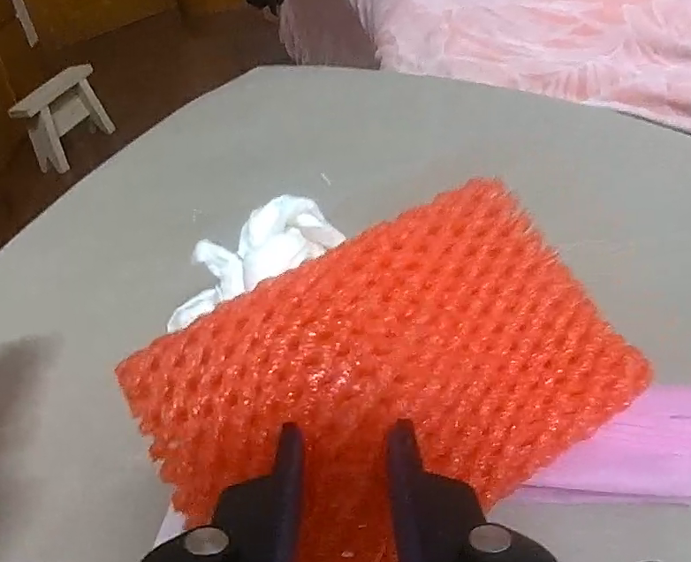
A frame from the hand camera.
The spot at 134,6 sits 118.4 inches from the camera.
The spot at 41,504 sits 7.2 inches from the camera.
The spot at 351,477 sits 5.1 inches from the camera.
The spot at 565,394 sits 5.5 inches from the camera.
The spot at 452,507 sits 3.4 inches from the camera.
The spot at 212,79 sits 77.2 inches from the camera.
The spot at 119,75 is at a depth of 89.8 inches.
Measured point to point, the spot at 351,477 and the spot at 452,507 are 1.8 inches apart.
